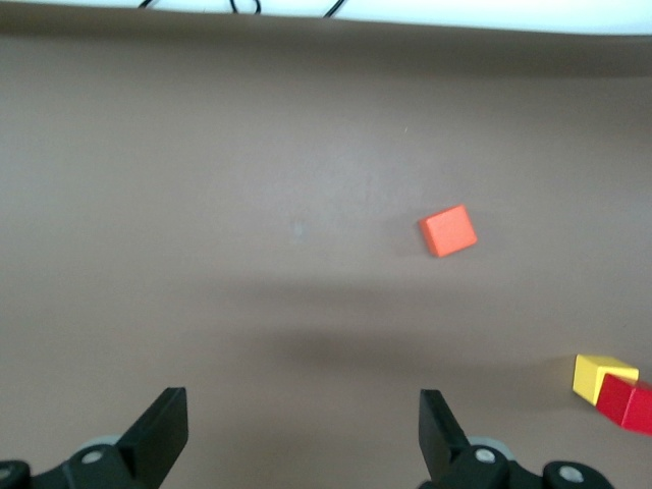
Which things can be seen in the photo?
Orange block, yellow block, red block, black gripper fingers, dark cables
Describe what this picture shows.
Two black gripper fingers reach in over a plain grey-brown surface with a few colourful blocks on it, and some dark cables show against a bright area at the top.
Tell me how far into the scene the yellow cube at [600, 375] sits, measured from the camera. No need to be exact. Answer in a sentence.
Measured from the camera, the yellow cube at [600, 375] is 0.49 m away.
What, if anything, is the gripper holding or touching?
Nothing
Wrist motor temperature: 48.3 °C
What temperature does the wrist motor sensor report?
48.3 °C
